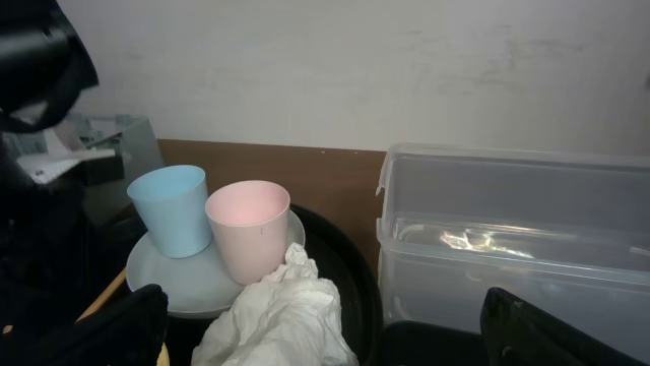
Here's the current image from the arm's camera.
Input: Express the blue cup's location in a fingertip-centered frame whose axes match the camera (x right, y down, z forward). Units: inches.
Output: (-6.0, 1.0, 9.9)
